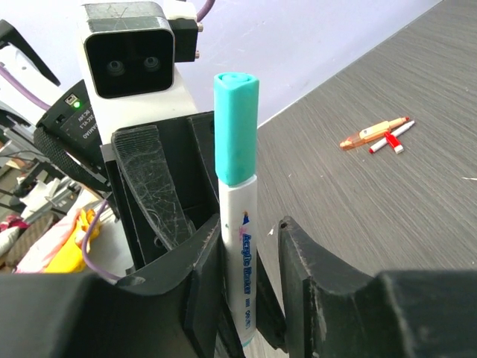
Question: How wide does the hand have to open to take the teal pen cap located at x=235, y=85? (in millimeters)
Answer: 12 millimeters

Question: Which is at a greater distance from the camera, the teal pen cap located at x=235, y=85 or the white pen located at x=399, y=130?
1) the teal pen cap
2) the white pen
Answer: 2

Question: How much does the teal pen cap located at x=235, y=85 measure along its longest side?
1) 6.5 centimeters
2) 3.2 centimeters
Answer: 2

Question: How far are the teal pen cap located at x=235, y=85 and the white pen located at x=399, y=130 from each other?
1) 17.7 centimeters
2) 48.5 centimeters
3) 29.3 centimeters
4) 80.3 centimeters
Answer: 2

